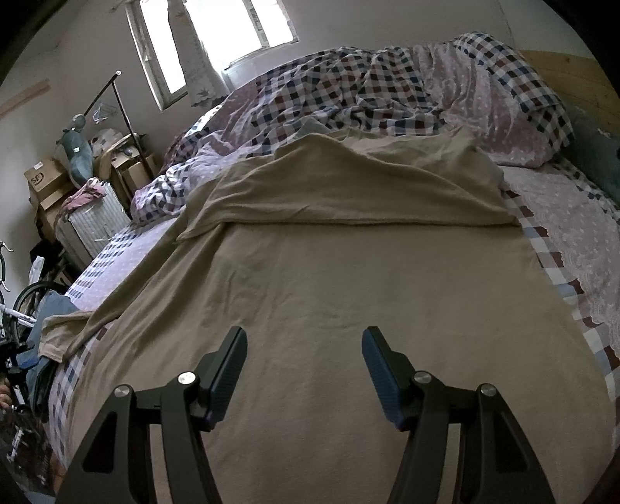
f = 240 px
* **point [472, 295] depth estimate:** 6.4 in
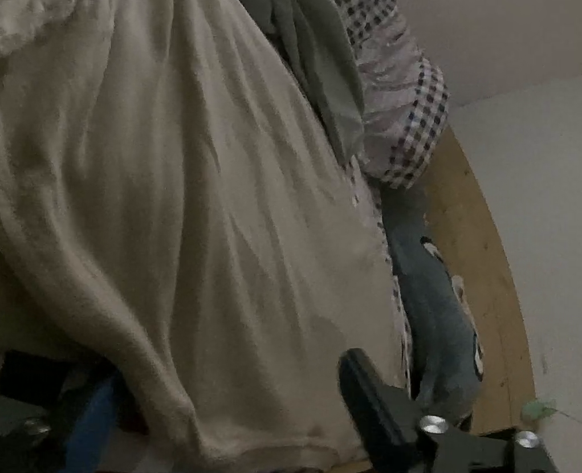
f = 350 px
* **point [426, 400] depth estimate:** 27.3 in
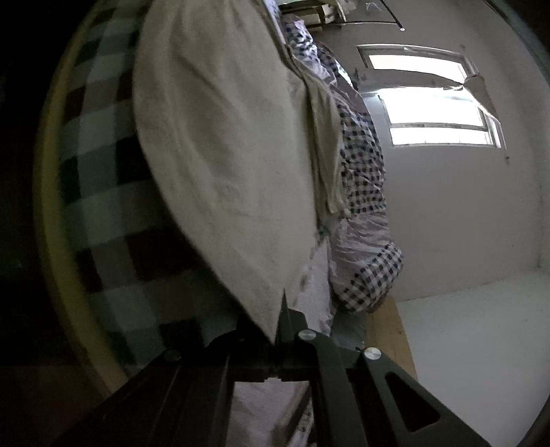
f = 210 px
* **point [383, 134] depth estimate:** 47.6 in
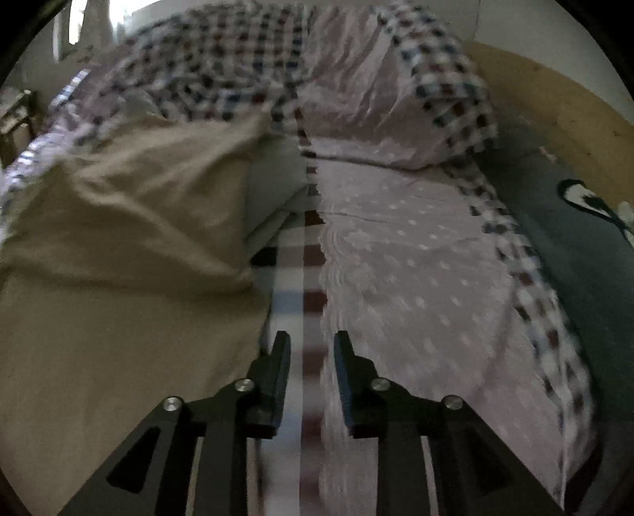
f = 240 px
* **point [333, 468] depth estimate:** 4.7 in
